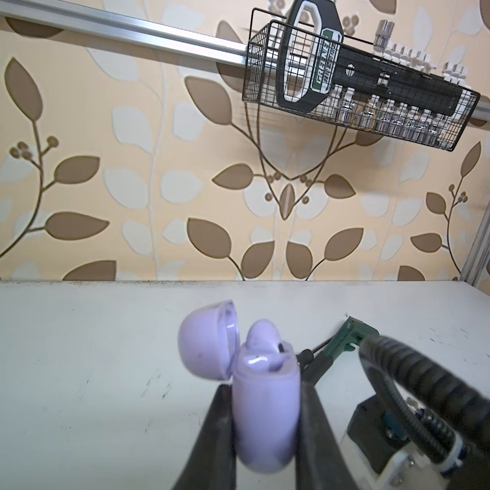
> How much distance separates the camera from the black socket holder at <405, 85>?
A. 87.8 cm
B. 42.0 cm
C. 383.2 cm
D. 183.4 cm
B. 42.0 cm
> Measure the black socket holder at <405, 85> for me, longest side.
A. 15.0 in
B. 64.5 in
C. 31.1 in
A. 15.0 in
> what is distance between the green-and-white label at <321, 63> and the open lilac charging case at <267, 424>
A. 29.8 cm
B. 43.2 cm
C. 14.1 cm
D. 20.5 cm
B. 43.2 cm
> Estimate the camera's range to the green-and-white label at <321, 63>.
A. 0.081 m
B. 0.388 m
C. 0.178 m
B. 0.388 m
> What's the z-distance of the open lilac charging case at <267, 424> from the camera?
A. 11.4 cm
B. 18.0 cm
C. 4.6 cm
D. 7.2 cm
D. 7.2 cm
